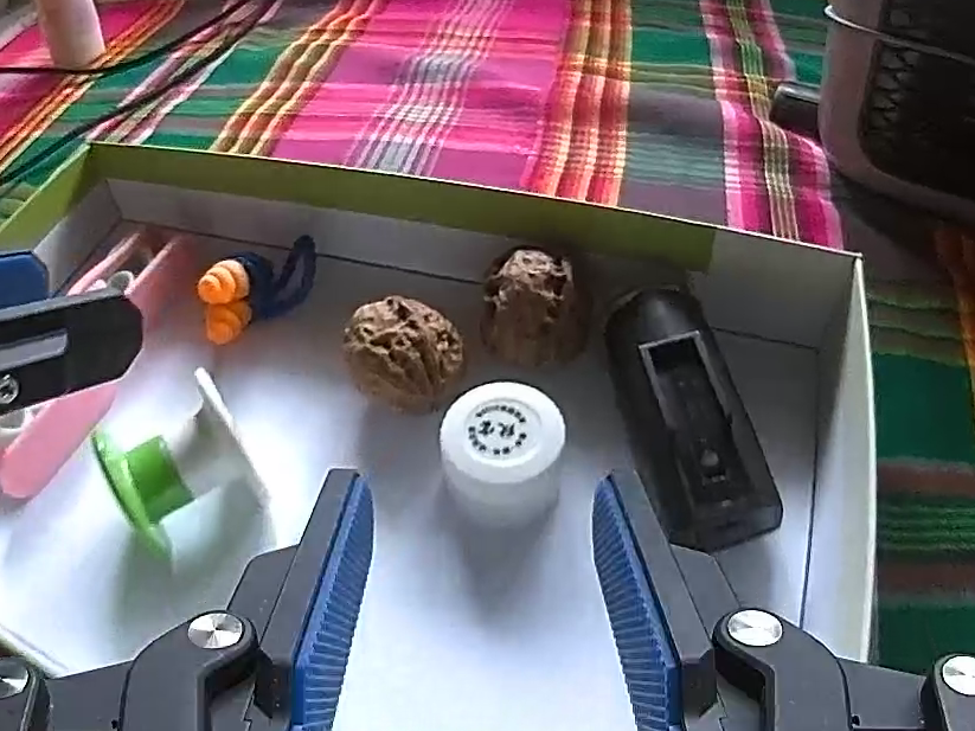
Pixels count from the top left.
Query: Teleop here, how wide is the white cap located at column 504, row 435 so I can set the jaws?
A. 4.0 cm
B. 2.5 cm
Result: B.
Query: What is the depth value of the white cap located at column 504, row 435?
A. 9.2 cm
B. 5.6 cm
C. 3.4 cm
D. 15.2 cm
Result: D.
